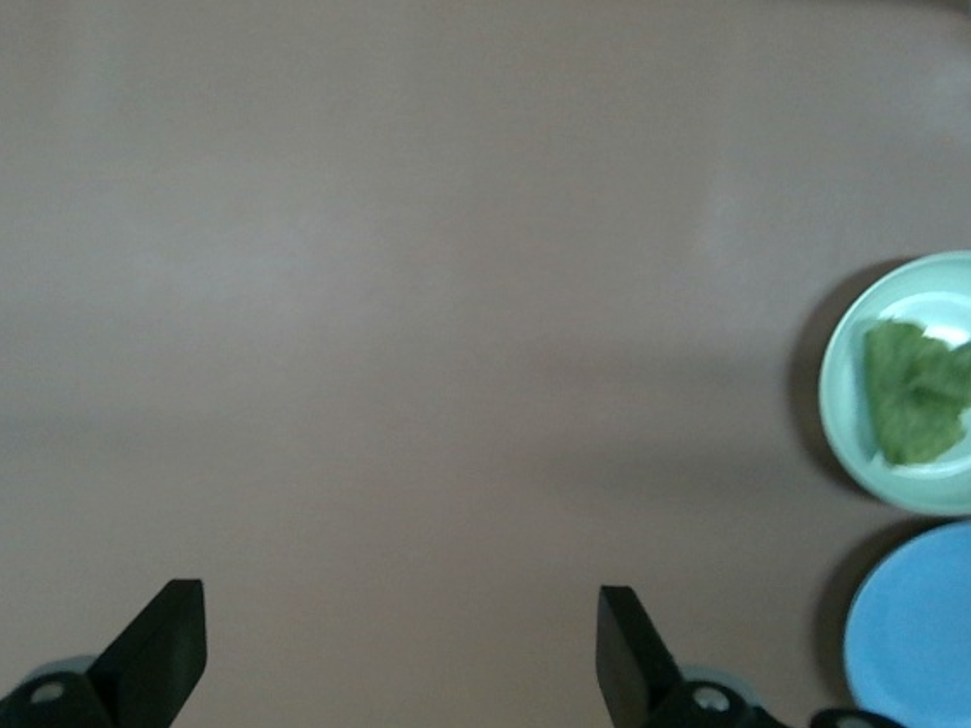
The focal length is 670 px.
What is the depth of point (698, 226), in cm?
52.6
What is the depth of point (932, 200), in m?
0.517
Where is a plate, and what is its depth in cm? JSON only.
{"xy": [853, 408], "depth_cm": 52.4}
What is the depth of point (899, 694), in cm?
54.5
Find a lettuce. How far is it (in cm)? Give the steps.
Pixel: (918, 394)
Endpoints: (926, 333), (926, 462)
Size in pixels = 462 − 333 = 129 px
Real size ≈ 10.0 cm
Depth = focal length × real size ÷ size in pixels = 670 × 10.0 ÷ 129 = 51.9 cm
